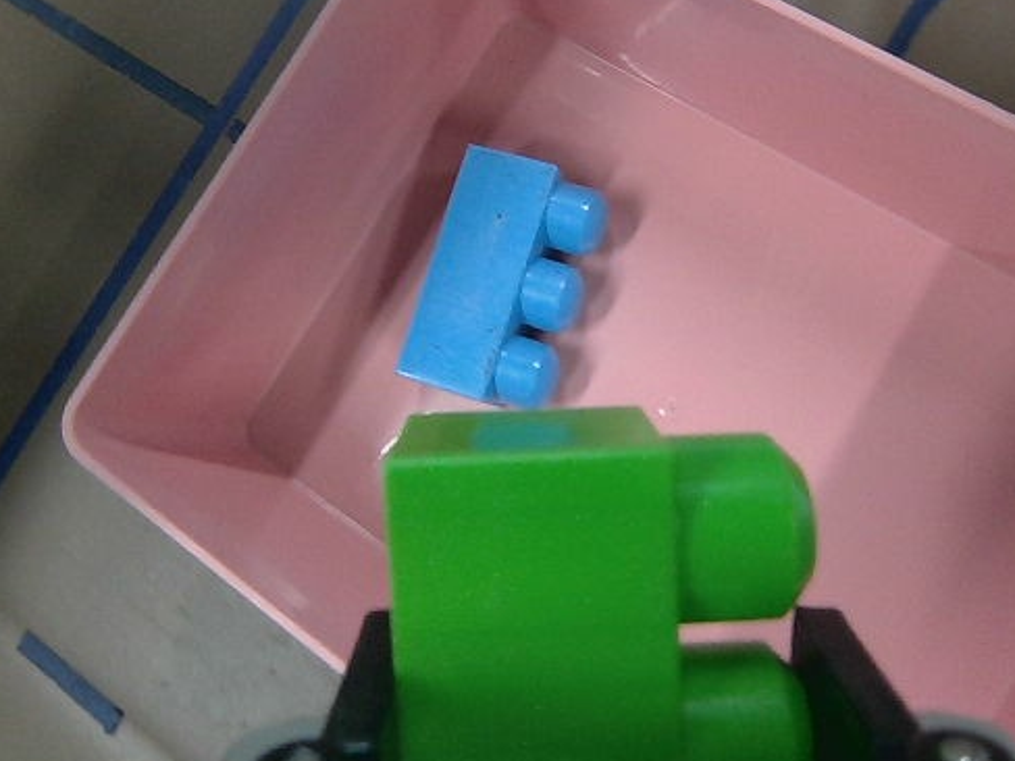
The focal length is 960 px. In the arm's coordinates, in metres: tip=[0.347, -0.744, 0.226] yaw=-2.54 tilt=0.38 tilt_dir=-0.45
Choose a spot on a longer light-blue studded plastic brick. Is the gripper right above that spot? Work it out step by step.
Longer light-blue studded plastic brick: pixel (496, 283)
Spot straight below the gripper: (603, 664)
Offset right in the picture ≈ -0.061 m
Offset up in the picture ≈ 0.117 m
Picture right, in the arm's axes = (cos(yaw), sin(yaw)) = (cos(-2.54), sin(-2.54)) = (-0.824, -0.566)
Picture up, in the arm's axes = (-sin(yaw), cos(yaw)) = (0.566, -0.824)
Move = offset right × picture right + offset up × picture up = -0.061 × (-0.824, -0.566) + 0.117 × (0.566, -0.824) = (0.116, -0.062) m
New position = tip + move = (0.347, -0.744) + (0.116, -0.062) = (0.463, -0.806) m
Length of the move = √(0.116² + (-0.062)²) = 0.132 m
Lined up (within 0.02 m)? 0.132 ≥ 0.02, so no
